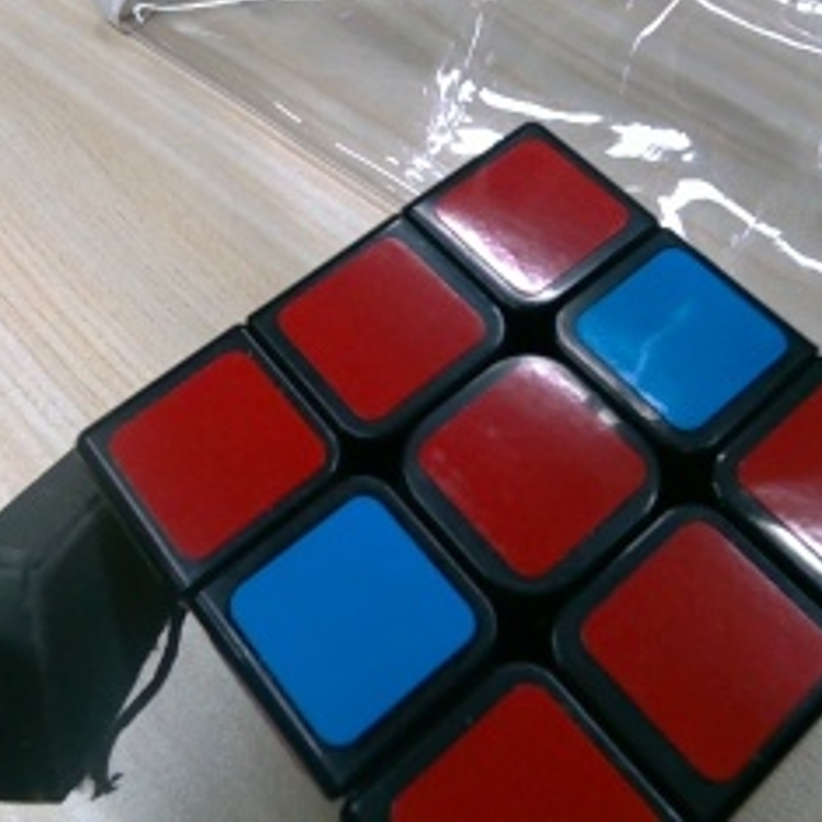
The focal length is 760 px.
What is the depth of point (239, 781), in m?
0.108
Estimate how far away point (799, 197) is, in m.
0.148
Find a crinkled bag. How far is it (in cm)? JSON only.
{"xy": [802, 141], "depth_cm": 15.4}
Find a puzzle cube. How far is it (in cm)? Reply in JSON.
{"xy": [533, 484], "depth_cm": 5.6}
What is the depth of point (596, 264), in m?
0.063
